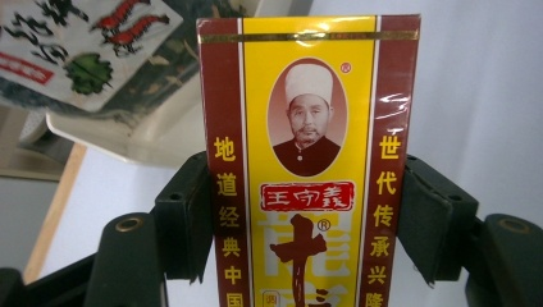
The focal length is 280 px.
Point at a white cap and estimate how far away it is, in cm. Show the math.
Position in the image: (307, 79)
Edges: (286, 85), (332, 85)
Size in pixels = 332 - 286 = 46 px
True size ≈ 1.1 cm
Depth = focal length · true size / size in pixels = 280 · 1.1 / 46 = 6.7 cm
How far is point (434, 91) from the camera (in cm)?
18.3
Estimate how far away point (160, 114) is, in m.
0.26
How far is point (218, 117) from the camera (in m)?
0.07
